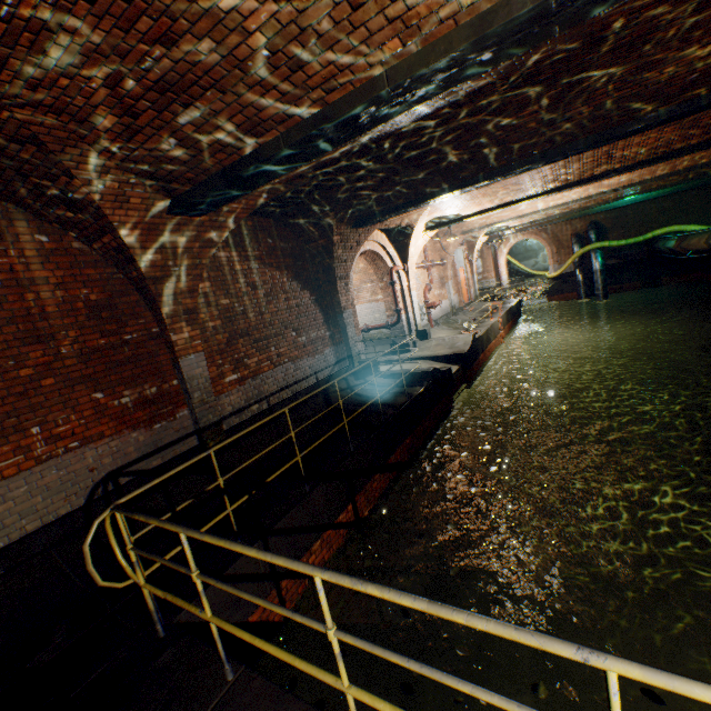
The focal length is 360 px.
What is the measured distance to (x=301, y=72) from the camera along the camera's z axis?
300 cm

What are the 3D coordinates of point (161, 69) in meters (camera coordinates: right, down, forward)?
(-1.54, -2.27, 2.82)

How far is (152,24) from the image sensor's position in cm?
245

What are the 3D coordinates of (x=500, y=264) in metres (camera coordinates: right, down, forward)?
(12.34, -7.70, 30.25)

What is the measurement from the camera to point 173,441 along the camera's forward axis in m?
5.90

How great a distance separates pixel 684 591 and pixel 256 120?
11.9 m

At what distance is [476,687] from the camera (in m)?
1.49

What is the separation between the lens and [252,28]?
2568 mm

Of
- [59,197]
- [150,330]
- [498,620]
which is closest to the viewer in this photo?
[498,620]

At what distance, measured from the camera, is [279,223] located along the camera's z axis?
8484mm

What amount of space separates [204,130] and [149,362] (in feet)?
12.0

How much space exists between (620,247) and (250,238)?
94.4 feet

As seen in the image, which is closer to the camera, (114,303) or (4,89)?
(4,89)

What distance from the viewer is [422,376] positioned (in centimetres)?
948

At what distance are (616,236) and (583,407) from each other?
1583 cm

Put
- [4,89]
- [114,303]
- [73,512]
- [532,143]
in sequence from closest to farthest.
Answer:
[4,89] < [73,512] < [114,303] < [532,143]

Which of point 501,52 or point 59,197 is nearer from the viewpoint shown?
point 501,52

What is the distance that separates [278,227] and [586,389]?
63.6ft

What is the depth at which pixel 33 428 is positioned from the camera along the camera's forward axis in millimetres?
4453

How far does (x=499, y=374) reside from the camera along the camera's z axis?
16.6 meters

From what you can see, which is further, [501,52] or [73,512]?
[73,512]

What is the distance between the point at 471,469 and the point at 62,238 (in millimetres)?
12397

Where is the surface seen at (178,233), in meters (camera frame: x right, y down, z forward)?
(-2.68, -1.84, 5.39)
